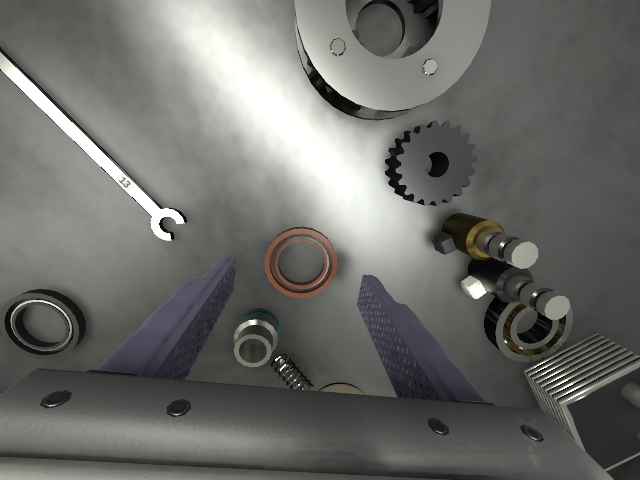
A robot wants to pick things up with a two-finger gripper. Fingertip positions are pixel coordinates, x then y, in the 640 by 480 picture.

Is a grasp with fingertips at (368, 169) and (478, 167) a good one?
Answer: Yes

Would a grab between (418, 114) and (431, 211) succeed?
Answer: No

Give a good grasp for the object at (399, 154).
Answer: [[374, 186], [474, 143]]

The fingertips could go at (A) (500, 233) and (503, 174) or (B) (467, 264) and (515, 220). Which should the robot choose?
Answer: B

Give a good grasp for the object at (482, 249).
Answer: [[480, 270], [486, 214]]

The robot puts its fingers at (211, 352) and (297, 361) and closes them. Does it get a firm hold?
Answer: No

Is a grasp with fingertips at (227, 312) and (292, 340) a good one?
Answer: Yes

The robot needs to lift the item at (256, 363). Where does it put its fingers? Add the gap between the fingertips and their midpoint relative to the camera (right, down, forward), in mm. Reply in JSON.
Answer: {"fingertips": [[225, 322], [290, 335]], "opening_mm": 57, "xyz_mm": [-53, 76, 250]}

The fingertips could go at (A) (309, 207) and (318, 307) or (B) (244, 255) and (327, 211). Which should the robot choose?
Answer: A

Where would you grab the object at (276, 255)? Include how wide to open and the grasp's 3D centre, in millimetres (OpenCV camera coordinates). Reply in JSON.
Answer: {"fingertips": [[252, 262], [347, 260]], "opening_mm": 80, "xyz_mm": [-16, 18, 246]}

